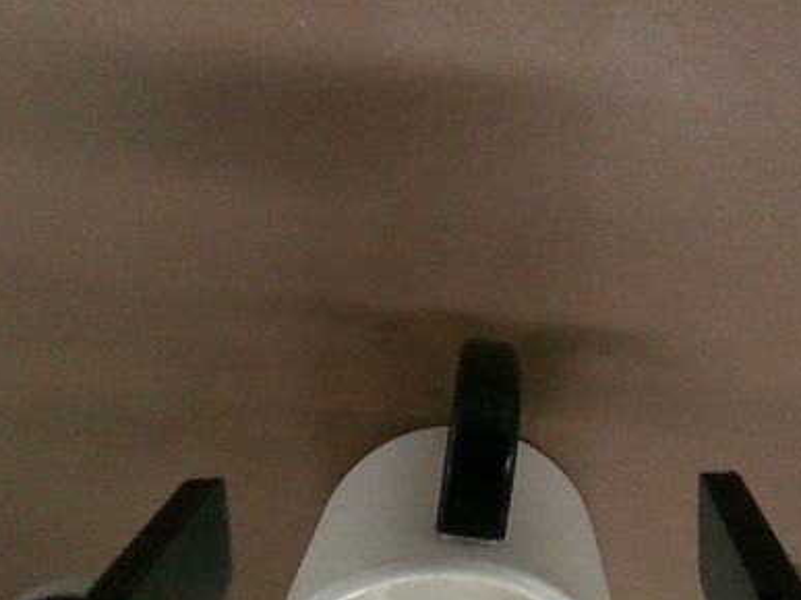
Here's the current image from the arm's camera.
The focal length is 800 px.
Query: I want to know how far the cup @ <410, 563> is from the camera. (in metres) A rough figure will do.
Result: 0.18 metres
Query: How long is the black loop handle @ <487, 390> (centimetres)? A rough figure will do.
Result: 5 centimetres
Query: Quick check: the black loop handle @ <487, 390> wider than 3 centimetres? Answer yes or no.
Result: No
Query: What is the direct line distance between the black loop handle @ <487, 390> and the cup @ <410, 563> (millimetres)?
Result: 42 millimetres
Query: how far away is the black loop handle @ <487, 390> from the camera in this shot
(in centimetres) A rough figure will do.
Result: 18 centimetres
